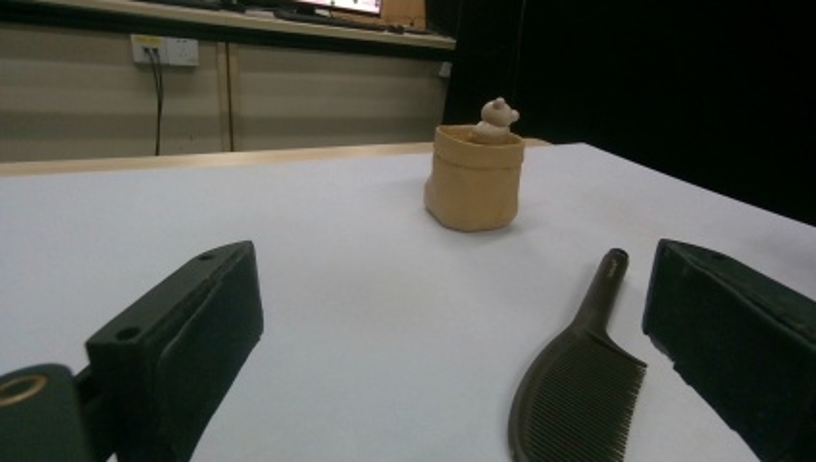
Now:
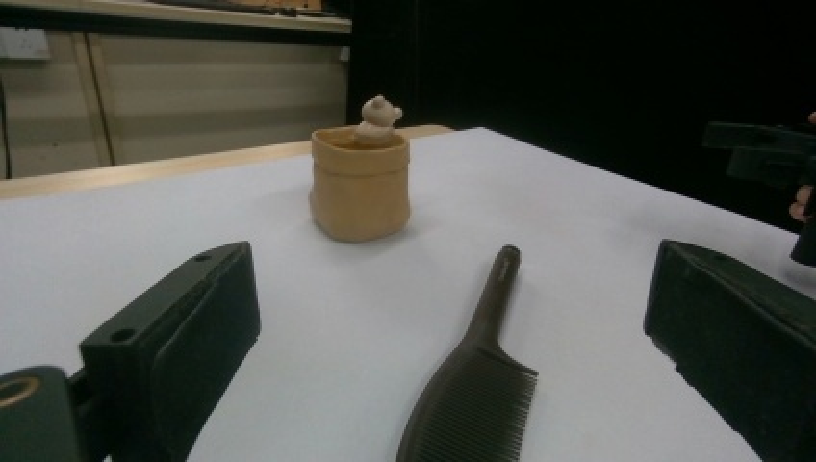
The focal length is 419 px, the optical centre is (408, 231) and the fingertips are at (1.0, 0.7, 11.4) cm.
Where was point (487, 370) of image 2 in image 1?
[596, 355]
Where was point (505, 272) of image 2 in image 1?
[613, 271]
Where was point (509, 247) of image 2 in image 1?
[617, 250]
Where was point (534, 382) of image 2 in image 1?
[642, 372]
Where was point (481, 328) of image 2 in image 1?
[590, 316]
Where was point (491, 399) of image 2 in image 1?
[600, 380]
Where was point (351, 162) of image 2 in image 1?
[471, 155]
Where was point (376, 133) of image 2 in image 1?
[493, 132]
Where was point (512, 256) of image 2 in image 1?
[621, 259]
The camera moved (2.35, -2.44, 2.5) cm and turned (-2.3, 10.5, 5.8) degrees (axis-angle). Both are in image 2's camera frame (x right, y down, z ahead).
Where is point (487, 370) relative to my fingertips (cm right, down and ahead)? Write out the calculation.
In image 1: (596, 355)
Lens distortion: small
Corrected for the turn = (596, 355) rotated by (2.3, -10.5, -5.8) degrees = (518, 315)
Parallax in y = 315 - 370 = -55 px
Pixels from centre = 315 - 231 = 84 px
Depth = (focal length · move down - pixels from centre · move ahead) / parallax = (419 · (-2.44) - 84 · 2.5) / (-55) = (-1022.36 - 210) / (-55) = -1232.36 / (-55) = 22.4 cm
Right of the camera = (x - centre x) · depth / focal length = (487 - 408) · 22.4 / 419 = 4.2 cm
Down from the camera = (y - centre y) · depth / focal length = (370 - 231) · 22.4 / 419 = 7.4 cm
Offset = (right, down, depth) - fingertips = (4.2, 7.4, 22.4) - (1.0, 0.7, 11.4) = (3.2, 6.7, 11.0) cm
Between the fingers? no
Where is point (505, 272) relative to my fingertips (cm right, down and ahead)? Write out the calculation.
In image 1: (613, 271)
Lens distortion: small
Corrected for the turn = (613, 271) rotated by (2.3, -10.5, -5.8) degrees = (526, 236)
Parallax in y = 236 - 272 = -36 px
Pixels from centre = 236 - 231 = 5 px
Depth = (focal length · move down - pixels from centre · move ahead) / parallax = (419 · (-2.44) - 5 · 2.5) / (-36) = (-1022.36 - 12.5) / (-36) = -1034.86 / (-36) = 28.7 cm
Right of the camera = (x - centre x) · depth / focal length = (505 - 408) · 28.7 / 419 = 6.6 cm
Down from the camera = (y - centre y) · depth / focal length = (272 - 231) · 28.7 / 419 = 2.8 cm
Offset = (right, down, depth) - fingertips = (6.6, 2.8, 28.7) - (1.0, 0.7, 11.4) = (5.6, 2.1, 17.3) cm
Between the fingers? no
